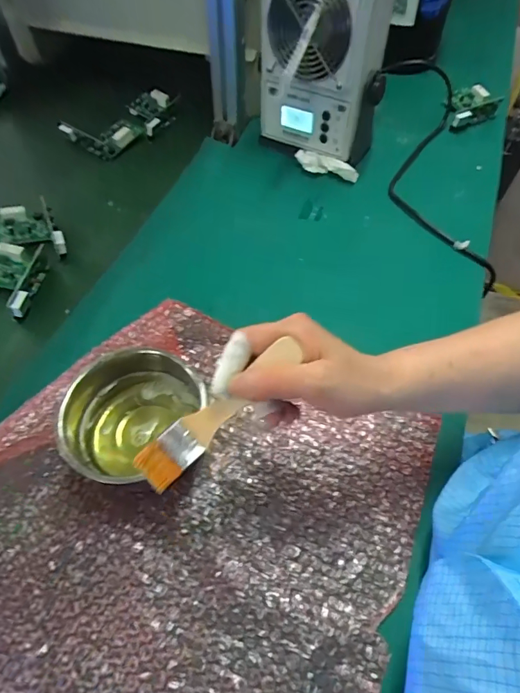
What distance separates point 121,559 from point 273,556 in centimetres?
12.8

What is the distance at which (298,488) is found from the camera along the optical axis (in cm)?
39.1

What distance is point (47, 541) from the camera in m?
0.366

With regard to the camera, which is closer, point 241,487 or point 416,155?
point 241,487

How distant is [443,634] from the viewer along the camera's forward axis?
0.222 meters

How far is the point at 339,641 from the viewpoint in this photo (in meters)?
0.323

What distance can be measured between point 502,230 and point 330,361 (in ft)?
5.020

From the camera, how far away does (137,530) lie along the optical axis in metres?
0.372

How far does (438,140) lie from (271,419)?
62.3 cm

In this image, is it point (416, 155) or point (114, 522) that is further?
point (416, 155)

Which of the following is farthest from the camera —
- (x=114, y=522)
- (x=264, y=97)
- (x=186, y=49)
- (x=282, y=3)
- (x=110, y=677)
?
(x=186, y=49)

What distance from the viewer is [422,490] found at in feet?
1.271

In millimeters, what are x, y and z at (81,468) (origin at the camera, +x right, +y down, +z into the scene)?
(-141, 97, 336)

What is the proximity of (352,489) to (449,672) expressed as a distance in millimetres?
186

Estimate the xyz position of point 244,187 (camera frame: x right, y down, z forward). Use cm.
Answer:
(-2.3, -23.9, 63.8)

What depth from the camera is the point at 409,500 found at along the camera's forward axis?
38.3 cm

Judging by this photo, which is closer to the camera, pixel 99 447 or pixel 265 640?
pixel 265 640

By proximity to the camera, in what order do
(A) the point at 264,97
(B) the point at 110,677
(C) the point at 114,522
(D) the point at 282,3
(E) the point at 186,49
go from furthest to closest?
(E) the point at 186,49, (A) the point at 264,97, (D) the point at 282,3, (C) the point at 114,522, (B) the point at 110,677

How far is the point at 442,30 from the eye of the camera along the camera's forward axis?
81.6 cm

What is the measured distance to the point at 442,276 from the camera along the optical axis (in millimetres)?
651

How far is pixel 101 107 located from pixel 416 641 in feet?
2.725

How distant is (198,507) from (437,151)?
2.190 feet

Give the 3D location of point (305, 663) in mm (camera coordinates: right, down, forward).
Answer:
(34, 235, 315)
